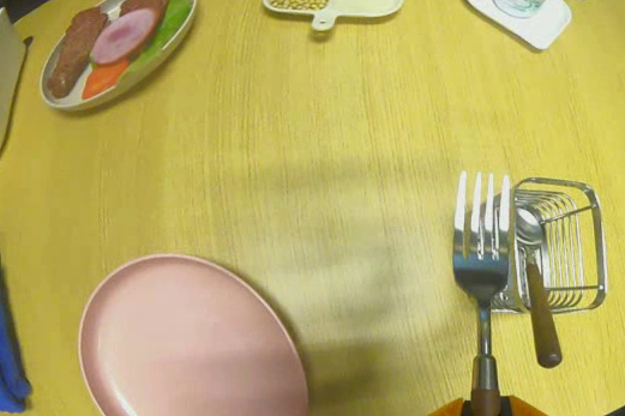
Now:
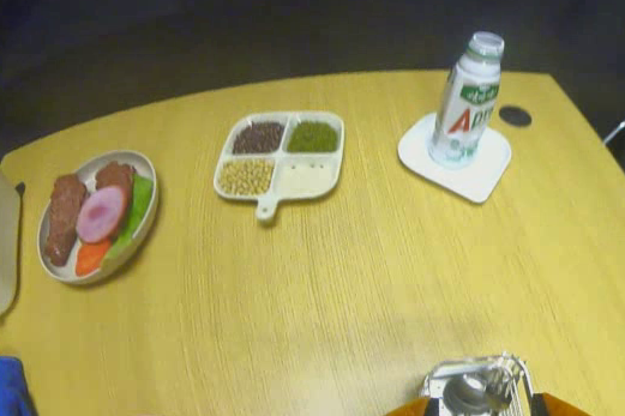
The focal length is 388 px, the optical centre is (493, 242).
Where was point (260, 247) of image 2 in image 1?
[309, 59]
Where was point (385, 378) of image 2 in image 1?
[433, 203]
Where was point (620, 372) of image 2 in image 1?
out of view
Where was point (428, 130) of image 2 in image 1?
out of view
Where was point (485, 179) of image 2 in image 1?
[545, 32]
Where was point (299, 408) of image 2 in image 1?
[335, 228]
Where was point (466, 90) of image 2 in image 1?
out of view
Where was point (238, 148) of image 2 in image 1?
out of view
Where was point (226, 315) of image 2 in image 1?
[262, 127]
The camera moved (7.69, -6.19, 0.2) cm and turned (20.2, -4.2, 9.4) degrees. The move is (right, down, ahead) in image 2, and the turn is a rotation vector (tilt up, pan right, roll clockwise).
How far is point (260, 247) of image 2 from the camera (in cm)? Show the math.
Same point in image 1: (309, 59)
Lens distortion: too large to triangulate
Estimated depth ≈ 37.0 cm
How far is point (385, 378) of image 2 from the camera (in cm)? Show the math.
Same point in image 1: (433, 203)
Lens distortion: too large to triangulate
Estimated depth ≈ 33.6 cm
